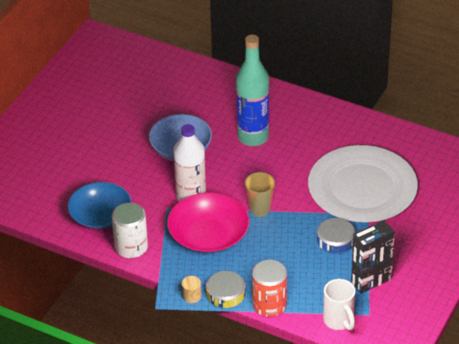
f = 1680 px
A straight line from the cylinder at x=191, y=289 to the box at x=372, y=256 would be 0.40 m long.
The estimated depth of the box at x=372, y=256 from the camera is 3.60 m.
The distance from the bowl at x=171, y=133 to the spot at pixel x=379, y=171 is 0.51 m.
